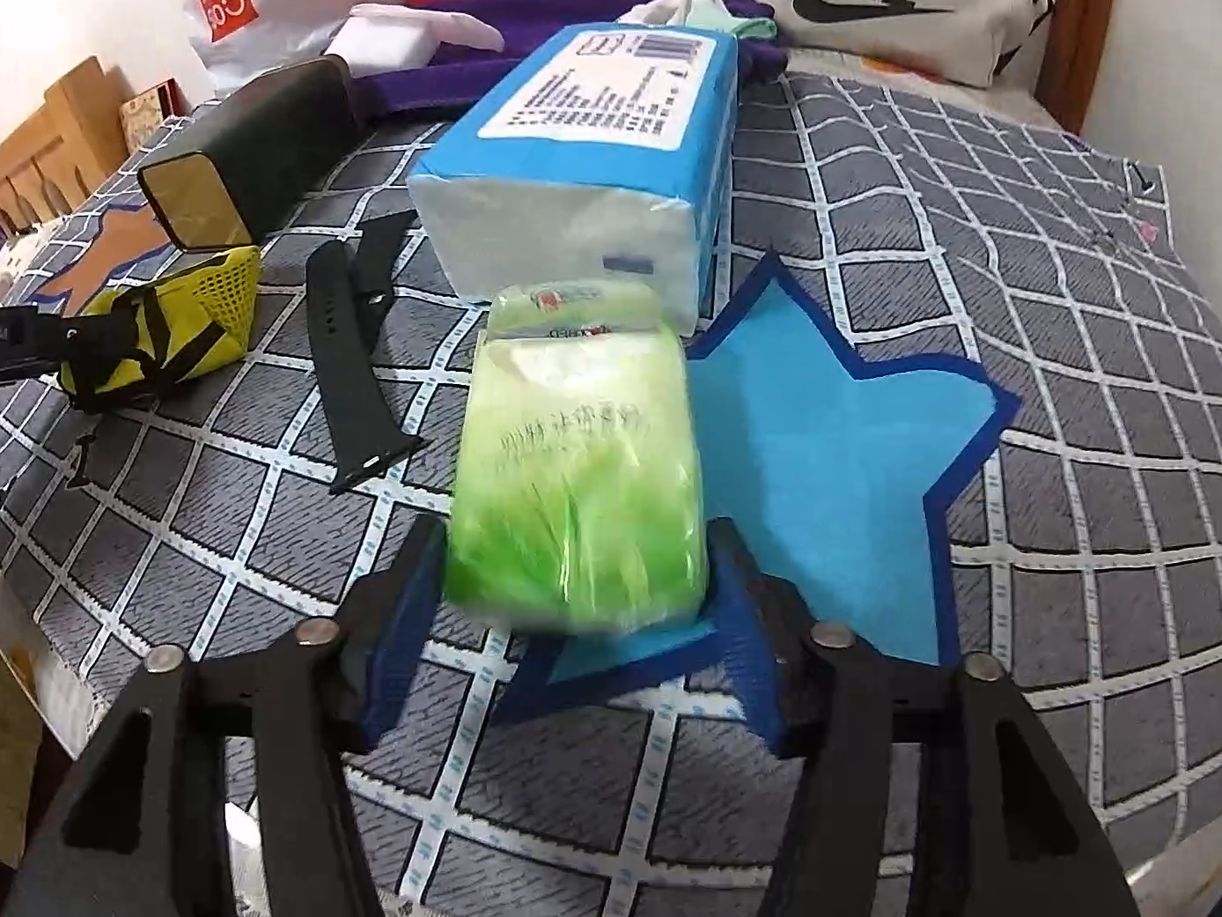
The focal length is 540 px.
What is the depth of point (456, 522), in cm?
11.1
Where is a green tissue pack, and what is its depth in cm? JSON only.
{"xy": [575, 514], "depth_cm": 10.8}
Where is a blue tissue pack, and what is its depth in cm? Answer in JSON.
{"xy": [590, 165], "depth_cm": 14.0}
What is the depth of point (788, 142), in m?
0.251
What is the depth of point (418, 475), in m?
0.148
